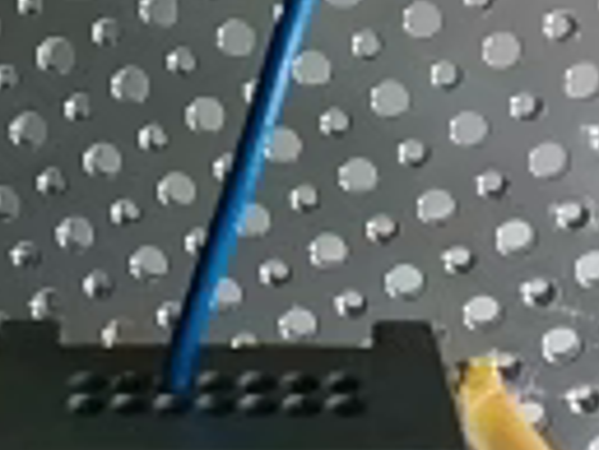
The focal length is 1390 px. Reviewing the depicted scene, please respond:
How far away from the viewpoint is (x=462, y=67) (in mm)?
333

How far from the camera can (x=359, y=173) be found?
0.338 metres

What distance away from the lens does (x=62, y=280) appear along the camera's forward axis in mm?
348

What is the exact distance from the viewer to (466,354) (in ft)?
1.132

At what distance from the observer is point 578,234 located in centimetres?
33.7

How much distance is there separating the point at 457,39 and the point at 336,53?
28mm

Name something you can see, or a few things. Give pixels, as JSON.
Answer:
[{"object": "grey connector", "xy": [220, 401]}, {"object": "blue cable", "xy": [299, 11]}]

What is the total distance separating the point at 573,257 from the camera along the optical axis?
1.109ft

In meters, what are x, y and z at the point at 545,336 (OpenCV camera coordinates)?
(0.059, 0.027, 0.343)

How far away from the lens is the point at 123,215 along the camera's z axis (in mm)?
347

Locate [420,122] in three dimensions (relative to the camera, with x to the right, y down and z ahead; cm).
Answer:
(2.9, -2.4, 33.6)

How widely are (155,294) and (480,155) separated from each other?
87 mm

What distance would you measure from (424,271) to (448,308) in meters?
0.011

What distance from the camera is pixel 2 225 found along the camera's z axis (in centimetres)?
34.6

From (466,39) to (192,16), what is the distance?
0.065 m
